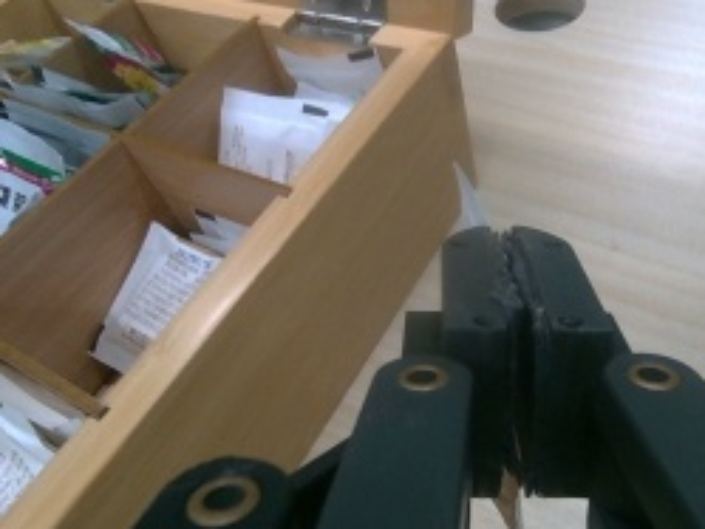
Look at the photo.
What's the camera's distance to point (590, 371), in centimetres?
7.3
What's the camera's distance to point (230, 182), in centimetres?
18.7
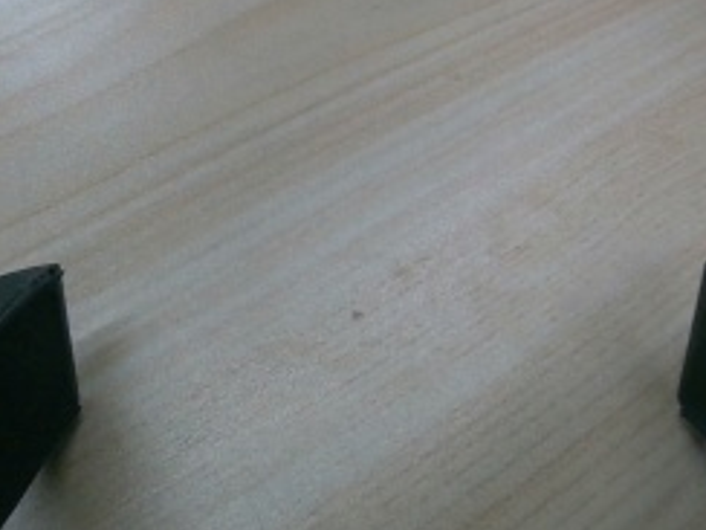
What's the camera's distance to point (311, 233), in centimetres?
14.3
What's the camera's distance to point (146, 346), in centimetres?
13.0
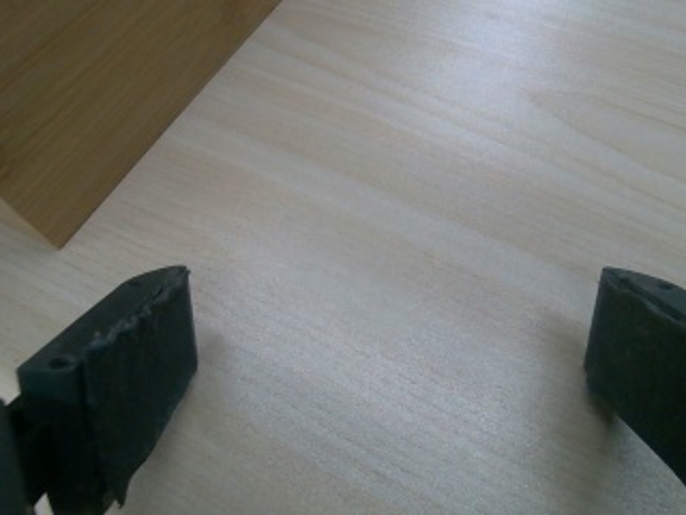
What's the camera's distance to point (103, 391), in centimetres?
6.1
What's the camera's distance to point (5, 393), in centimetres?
9.8
